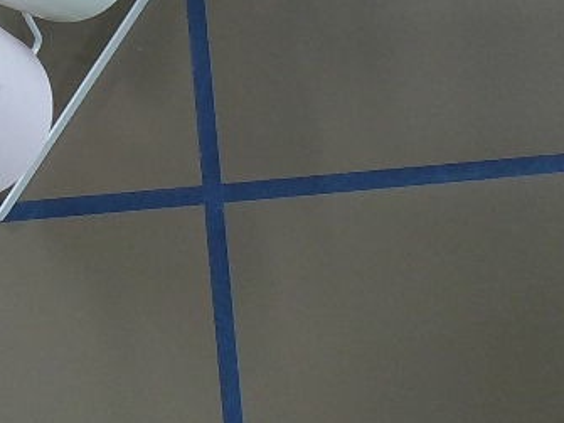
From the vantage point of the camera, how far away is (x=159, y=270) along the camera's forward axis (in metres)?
0.401

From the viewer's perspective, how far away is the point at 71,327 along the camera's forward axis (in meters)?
0.394

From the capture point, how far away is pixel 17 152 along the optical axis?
29.7 centimetres

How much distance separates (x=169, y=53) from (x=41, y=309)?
149 mm

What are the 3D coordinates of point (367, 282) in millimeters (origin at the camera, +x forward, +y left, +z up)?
(411, -44, -37)

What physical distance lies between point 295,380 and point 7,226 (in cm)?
16.8

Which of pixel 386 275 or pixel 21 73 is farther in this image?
pixel 386 275

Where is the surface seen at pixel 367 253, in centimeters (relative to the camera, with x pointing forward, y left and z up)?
(41.2, -4.4, -2.2)

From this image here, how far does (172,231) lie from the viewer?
40.3 cm

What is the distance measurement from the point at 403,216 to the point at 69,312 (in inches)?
7.07

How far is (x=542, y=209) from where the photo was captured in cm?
42.2

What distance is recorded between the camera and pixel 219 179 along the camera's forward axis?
40.7 cm

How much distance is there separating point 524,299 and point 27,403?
0.856 ft

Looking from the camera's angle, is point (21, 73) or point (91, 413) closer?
point (21, 73)

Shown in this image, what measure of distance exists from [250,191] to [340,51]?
0.290 feet

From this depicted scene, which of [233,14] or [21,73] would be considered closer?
[21,73]

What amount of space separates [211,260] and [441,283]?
120mm

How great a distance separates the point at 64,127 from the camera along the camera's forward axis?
1.314 feet

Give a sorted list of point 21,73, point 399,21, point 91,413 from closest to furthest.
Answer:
point 21,73, point 91,413, point 399,21

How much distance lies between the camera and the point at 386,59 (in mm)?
420

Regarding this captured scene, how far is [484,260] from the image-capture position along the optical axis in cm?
41.7

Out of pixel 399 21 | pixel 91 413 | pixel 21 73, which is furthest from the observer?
pixel 399 21

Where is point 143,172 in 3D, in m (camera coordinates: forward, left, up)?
(0.403, 0.072, 0.020)
